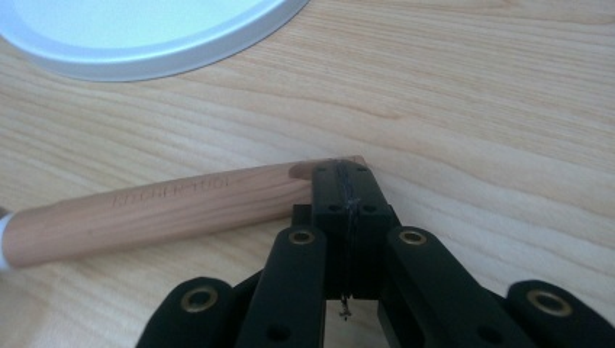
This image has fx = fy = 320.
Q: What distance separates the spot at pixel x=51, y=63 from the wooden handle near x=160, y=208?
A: 11.6 cm.
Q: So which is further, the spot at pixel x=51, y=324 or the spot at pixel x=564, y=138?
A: The spot at pixel x=564, y=138.
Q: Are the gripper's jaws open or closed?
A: The jaws look closed, with their tips together.
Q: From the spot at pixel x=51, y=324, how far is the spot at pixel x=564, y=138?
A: 20.9 cm.
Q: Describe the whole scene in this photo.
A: A black gripper reaches in from the bottom of the view over a light wood-grain surface. A wooden handle with lettering on it lies at the gripper's tip and extends to the left edge. Part of a round, pale lid or plate is visible at the top left.
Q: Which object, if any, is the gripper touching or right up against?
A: It appears to be touching or right up against the end of a wooden handle.
